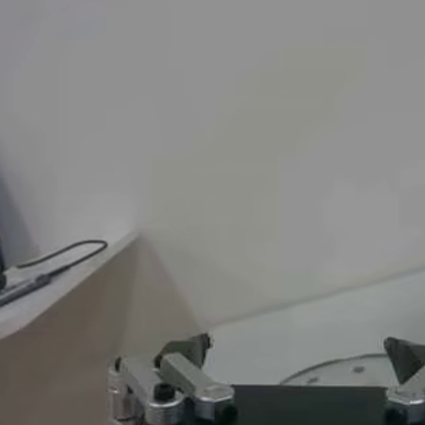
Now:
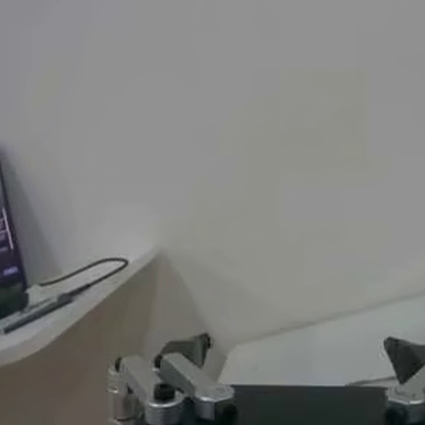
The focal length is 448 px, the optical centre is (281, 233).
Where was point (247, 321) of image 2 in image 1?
[227, 302]
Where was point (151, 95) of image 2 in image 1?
[129, 76]
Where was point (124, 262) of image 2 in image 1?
[103, 244]
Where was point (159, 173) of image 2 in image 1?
[138, 155]
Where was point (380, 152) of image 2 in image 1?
[358, 137]
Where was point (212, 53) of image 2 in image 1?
[191, 35]
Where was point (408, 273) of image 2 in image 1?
[383, 256]
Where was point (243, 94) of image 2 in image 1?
[222, 76]
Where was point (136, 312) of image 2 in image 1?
[116, 294]
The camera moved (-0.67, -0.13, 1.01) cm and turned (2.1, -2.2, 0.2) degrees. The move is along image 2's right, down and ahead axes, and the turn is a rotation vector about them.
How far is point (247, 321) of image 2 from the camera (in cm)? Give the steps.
Match in image 1: (227, 302)
Lens distortion: small
With the camera's turn undone = (227, 302) rotated by (-2.1, 2.2, -0.2) degrees = (244, 319)
Parallax in x = 244 - 247 = -3 px, too small to triangulate
Depth by eye ≈ 75.0 cm
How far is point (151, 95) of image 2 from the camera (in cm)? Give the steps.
Match in image 1: (129, 76)
Lens distortion: small
With the camera's turn undone = (129, 76) rotated by (-2.1, 2.2, -0.2) degrees = (149, 96)
Parallax in x = 149 - 151 = -2 px, too small to triangulate
Depth by eye ≈ 68.5 cm
